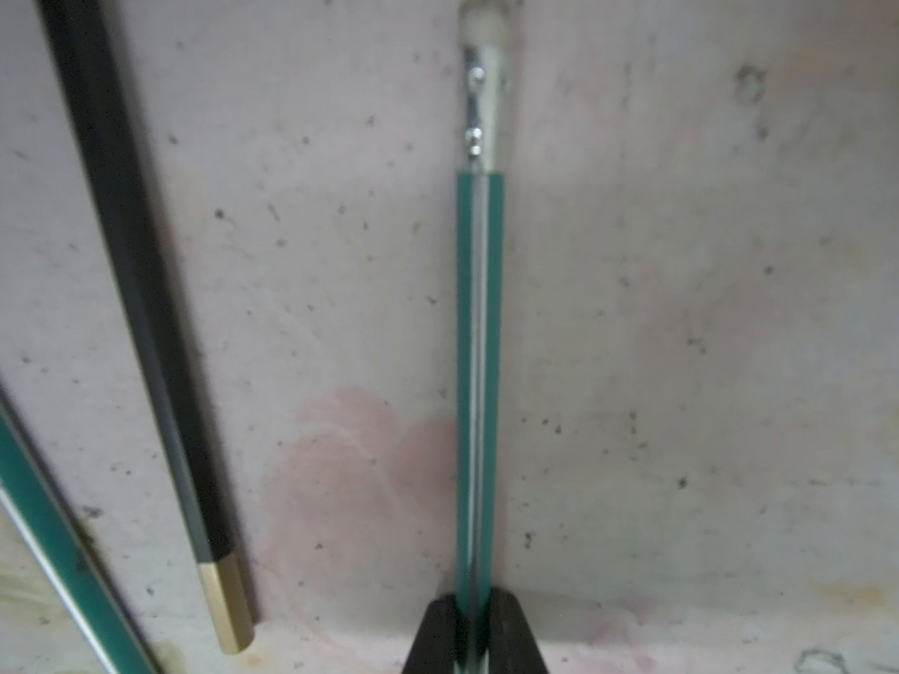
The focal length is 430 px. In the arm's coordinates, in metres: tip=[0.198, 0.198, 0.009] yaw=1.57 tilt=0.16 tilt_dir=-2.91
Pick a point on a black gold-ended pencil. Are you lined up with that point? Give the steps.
Black gold-ended pencil: at (146, 318)
Going straight down, the gripper lands at: (470, 620)
Error right in the picture ~ -0.054 m
Error up in the picture ~ 0.063 m
Picture right, in the arm's axes = (cos(yaw), sin(yaw)) = (cos(1.57), sin(1.57)) = (0.001, 1.000)
Picture up, in the arm's axes = (-sin(yaw), cos(yaw)) = (-1.000, 0.001)
Move = error right * picture right + error up * picture up = -0.054 * (0.001, 1.000) + 0.063 * (-1.000, 0.001) = (-0.063, -0.054) m
Goal = tip + move = (0.198, 0.198) + (-0.063, -0.054) = (0.135, 0.144) m
Length of the move = sqrt((-0.063)**2 + (-0.054)**2) = 0.083 m
Lined up (within 0.02 m)? 0.083 >= 0.02, so no
